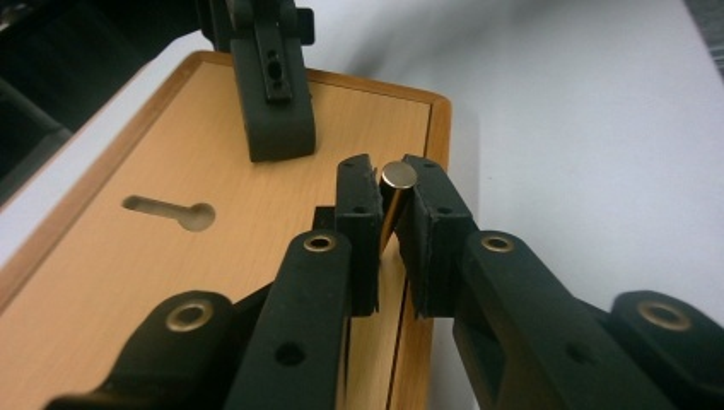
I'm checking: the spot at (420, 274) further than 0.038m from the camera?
yes

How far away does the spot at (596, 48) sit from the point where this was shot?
around 0.168m

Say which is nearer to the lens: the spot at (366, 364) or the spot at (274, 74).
the spot at (366, 364)

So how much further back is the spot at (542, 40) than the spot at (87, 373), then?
around 0.099m

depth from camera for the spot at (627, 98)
around 0.143m

